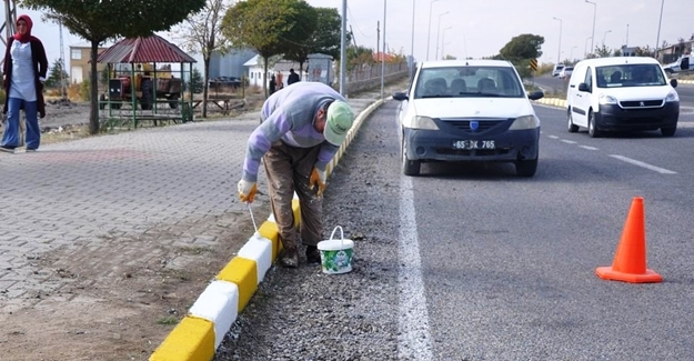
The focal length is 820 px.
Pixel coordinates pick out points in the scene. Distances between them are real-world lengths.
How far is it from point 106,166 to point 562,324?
8.04m

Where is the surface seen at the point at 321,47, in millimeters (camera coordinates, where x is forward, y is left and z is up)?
(73750, 2309, 12046)

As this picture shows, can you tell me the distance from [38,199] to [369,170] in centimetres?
577

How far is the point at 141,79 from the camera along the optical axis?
2955cm

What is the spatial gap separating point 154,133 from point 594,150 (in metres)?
9.73

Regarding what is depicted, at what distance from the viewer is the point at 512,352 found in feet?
15.2

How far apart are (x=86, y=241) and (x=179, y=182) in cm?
368

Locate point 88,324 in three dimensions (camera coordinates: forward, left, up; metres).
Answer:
(4.52, 1.43, -0.80)

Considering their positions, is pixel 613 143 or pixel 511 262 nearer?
pixel 511 262

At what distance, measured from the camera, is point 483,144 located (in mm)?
11398

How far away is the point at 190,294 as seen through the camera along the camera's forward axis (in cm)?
536

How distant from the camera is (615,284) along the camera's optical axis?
6.05m

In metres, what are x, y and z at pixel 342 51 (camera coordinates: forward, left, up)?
(23.91, 0.13, 3.77)

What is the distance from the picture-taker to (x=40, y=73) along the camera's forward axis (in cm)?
1244

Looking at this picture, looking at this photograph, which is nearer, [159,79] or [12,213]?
[12,213]

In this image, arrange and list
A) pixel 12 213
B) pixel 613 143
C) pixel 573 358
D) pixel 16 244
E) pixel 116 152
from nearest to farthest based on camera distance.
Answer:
pixel 573 358
pixel 16 244
pixel 12 213
pixel 116 152
pixel 613 143

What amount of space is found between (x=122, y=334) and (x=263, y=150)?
199cm

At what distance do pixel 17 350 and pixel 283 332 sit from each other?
159 centimetres

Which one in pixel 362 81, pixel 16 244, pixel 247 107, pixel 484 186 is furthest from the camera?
pixel 362 81

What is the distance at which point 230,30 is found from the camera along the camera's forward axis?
32.3 m

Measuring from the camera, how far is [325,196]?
10148 millimetres

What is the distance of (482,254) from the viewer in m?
6.99

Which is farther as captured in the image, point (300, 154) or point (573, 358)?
point (300, 154)
